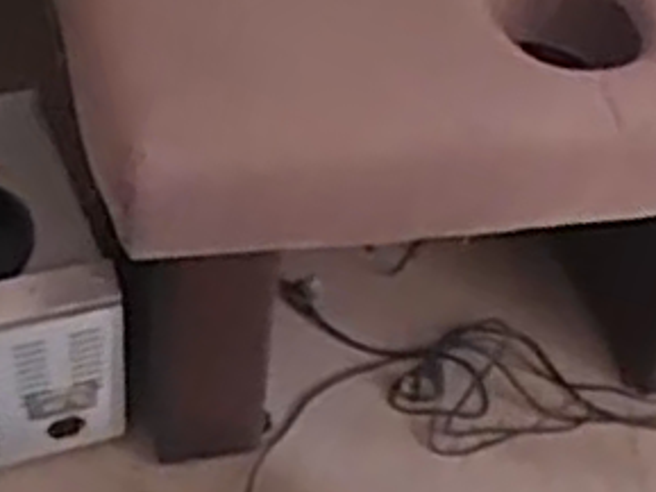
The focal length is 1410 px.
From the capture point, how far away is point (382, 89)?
3.717 ft

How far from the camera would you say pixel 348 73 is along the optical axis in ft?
3.691

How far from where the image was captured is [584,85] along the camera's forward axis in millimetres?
1221

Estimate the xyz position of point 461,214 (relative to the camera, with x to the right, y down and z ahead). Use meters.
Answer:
(0.112, -0.027, 1.196)

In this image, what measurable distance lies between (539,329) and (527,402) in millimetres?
109

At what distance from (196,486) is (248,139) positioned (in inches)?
24.81

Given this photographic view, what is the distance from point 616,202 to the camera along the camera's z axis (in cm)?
122.0

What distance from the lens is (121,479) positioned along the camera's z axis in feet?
5.239

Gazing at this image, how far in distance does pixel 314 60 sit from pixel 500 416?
72.4 cm

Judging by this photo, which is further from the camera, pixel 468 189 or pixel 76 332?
pixel 76 332

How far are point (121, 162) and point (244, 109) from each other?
4.10 inches

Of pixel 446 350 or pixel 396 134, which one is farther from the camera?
pixel 446 350

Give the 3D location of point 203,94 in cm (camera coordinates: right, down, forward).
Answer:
(-9.6, -11.6, 108.4)

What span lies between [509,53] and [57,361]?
60.0cm

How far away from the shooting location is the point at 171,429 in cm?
163.6

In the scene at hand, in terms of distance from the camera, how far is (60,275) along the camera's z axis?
146.0 centimetres

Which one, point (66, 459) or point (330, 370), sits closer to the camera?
point (66, 459)

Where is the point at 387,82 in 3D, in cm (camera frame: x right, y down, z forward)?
(4.7, -13.0, 113.5)

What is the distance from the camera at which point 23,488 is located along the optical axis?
5.066ft

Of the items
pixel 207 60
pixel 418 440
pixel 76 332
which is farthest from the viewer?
pixel 418 440

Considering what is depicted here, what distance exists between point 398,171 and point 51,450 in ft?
2.097

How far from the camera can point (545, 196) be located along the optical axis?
1.202m

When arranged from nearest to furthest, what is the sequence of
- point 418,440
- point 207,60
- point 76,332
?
1. point 207,60
2. point 76,332
3. point 418,440
